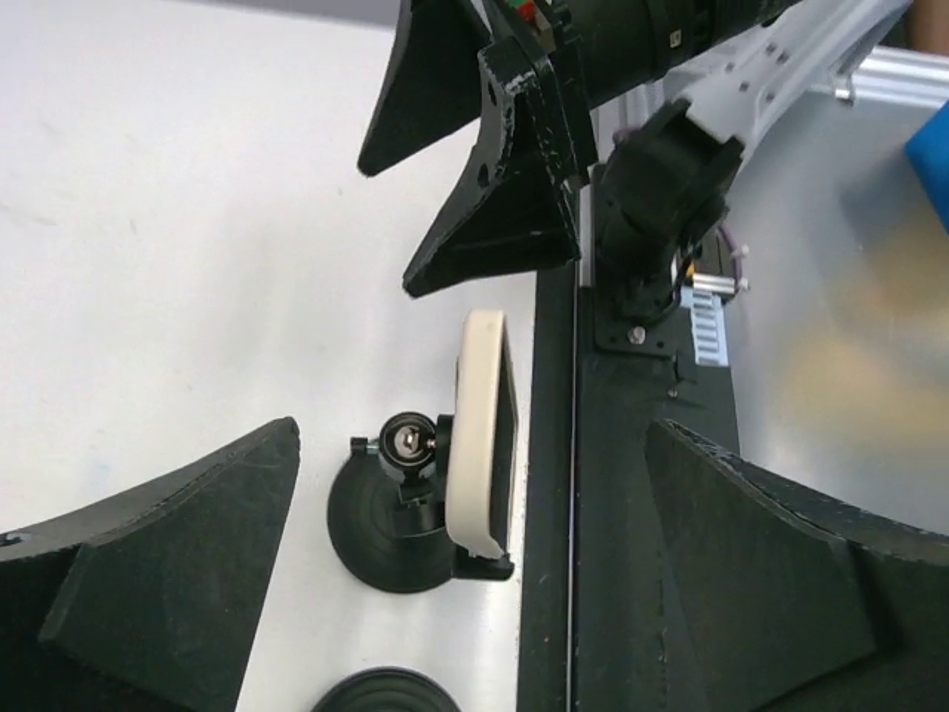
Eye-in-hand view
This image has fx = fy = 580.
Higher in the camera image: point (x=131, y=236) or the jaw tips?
point (x=131, y=236)
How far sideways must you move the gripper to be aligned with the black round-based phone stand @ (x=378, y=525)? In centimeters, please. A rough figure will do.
7 centimeters to the left
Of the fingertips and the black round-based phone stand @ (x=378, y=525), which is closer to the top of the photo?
the fingertips
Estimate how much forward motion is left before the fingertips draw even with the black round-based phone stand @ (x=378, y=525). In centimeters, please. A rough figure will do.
9 centimeters
